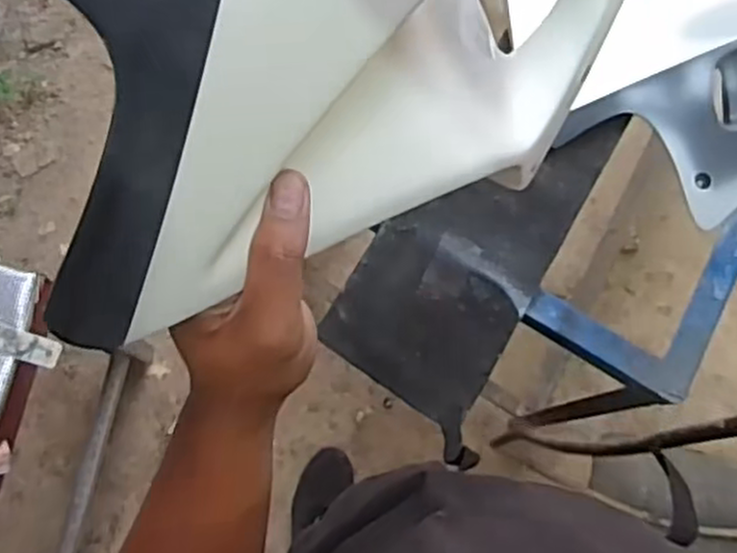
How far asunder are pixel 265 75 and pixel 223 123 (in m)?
0.027

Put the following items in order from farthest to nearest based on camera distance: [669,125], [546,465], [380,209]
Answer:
[546,465], [669,125], [380,209]

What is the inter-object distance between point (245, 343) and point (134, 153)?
120 millimetres

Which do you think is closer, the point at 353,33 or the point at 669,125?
the point at 353,33

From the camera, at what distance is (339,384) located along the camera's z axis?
1.607 metres

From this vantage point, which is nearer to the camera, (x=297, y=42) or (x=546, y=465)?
(x=297, y=42)

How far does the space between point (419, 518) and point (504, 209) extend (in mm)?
494

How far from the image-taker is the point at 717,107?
3.127ft

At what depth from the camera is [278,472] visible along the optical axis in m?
1.564

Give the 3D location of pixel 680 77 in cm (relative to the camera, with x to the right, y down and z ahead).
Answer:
(37.2, -24.1, 90.8)

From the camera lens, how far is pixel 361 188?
0.406 meters

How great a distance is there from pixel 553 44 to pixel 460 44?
81 mm

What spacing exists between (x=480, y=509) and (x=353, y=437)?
113.8cm

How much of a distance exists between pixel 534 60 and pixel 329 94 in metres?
0.246

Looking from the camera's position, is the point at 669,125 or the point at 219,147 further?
the point at 669,125

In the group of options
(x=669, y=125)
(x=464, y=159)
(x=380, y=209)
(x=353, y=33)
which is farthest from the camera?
(x=669, y=125)

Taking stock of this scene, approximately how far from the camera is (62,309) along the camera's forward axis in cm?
27.9

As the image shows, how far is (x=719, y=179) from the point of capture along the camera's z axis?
95.0 centimetres

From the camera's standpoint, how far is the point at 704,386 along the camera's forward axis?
67.03 inches

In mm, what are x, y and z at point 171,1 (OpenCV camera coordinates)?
(-69, -97, 253)

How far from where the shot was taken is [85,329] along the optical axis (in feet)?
0.962

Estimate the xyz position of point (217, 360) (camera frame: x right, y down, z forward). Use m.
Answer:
(-0.072, 0.038, 0.366)

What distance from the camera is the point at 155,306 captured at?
319 mm
